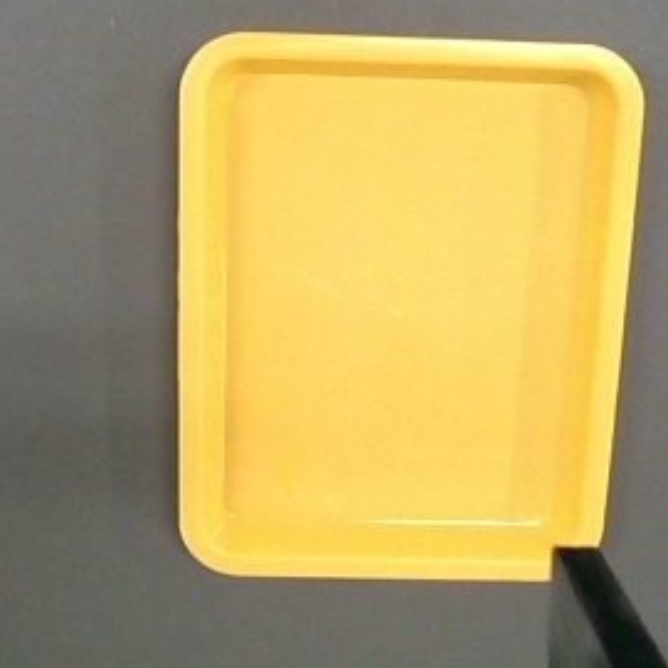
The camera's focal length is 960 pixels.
- distance from camera to the yellow tray at x=410, y=210: 58.2 cm
- width (the yellow tray at x=410, y=210): 26.4 cm
